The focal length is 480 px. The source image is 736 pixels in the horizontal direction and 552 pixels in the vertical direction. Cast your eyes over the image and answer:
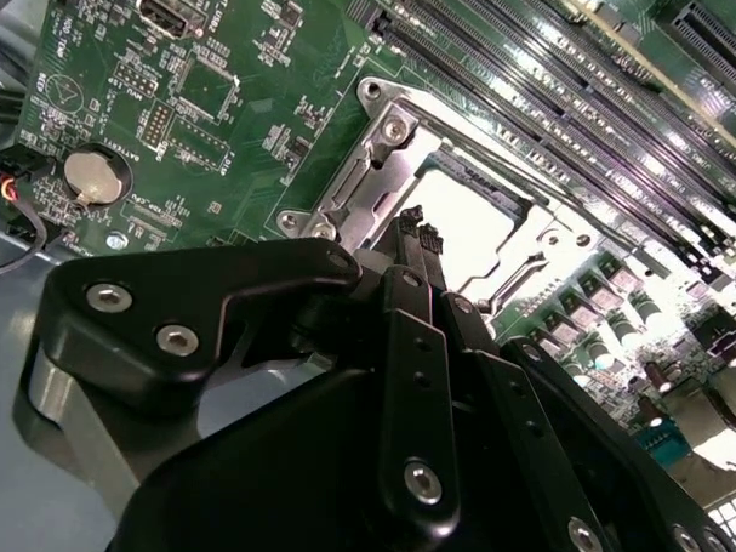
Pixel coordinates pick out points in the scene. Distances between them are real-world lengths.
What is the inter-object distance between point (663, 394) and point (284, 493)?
21.3 cm

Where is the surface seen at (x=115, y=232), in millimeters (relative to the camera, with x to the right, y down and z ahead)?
(-98, -17, 186)

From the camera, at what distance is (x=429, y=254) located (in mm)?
146

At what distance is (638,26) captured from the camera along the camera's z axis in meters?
0.139

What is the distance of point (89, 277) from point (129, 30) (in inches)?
4.35

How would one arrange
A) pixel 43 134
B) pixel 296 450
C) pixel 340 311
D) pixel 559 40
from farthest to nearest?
pixel 43 134 → pixel 559 40 → pixel 340 311 → pixel 296 450

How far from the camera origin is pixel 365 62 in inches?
5.86

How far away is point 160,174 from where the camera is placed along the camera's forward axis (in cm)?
17.3

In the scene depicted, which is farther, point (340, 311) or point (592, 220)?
point (592, 220)

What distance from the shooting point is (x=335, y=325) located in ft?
0.357

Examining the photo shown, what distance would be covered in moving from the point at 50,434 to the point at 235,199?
112 millimetres

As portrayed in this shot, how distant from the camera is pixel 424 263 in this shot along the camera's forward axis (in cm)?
13.8

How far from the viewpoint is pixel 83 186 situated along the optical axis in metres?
0.170

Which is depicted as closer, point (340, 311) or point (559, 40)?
point (340, 311)

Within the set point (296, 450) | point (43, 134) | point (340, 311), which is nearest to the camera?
point (296, 450)

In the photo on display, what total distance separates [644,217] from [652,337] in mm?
60

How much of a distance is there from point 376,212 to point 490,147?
44mm

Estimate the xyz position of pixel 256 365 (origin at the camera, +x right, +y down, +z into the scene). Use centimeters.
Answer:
(-2.4, 1.9, 10.3)

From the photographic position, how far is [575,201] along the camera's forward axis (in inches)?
6.65

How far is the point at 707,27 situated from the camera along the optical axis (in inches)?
5.09

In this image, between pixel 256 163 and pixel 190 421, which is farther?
pixel 256 163

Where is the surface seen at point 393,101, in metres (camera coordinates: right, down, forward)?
(0.008, -0.055, 0.150)

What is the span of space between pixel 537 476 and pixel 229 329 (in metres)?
0.058
